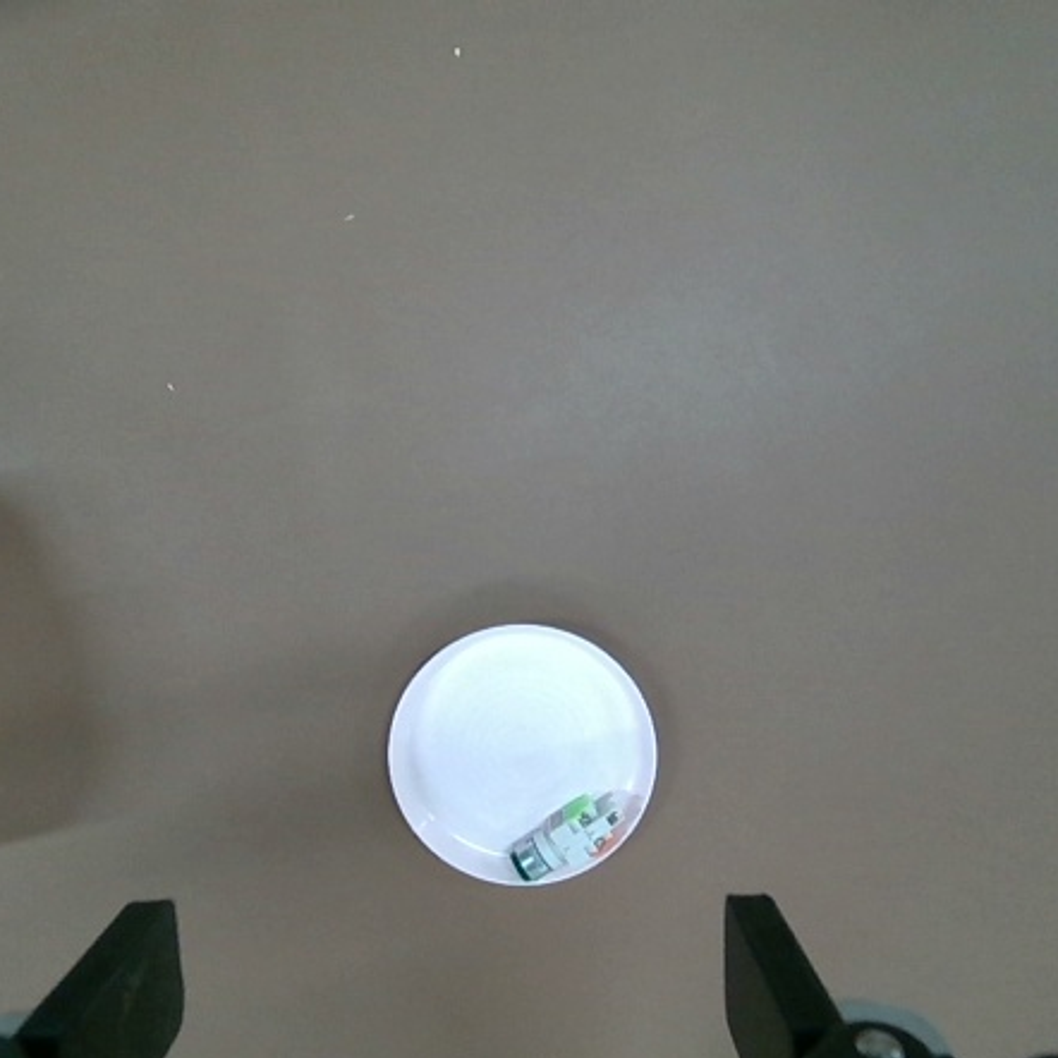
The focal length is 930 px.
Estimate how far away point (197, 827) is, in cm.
66.3
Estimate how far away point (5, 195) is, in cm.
61.9
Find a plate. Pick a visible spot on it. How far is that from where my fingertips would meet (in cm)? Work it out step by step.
Where the fingertips would meet: pixel (452, 915), depth ≈ 16.4 cm
Plate: pixel (520, 719), depth ≈ 64.6 cm
Ahead = object depth - fingertip depth = 64.6 - 16.4 = 48.2 cm
Right of the fingertips ≈ 1.6 cm
Down from the fingertips ≈ 3.8 cm
Straight-line distance = √(ahead² + right² + down²) = √(48.2² + 1.6² + 3.8²) = 48.4 cm
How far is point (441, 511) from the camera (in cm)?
63.6
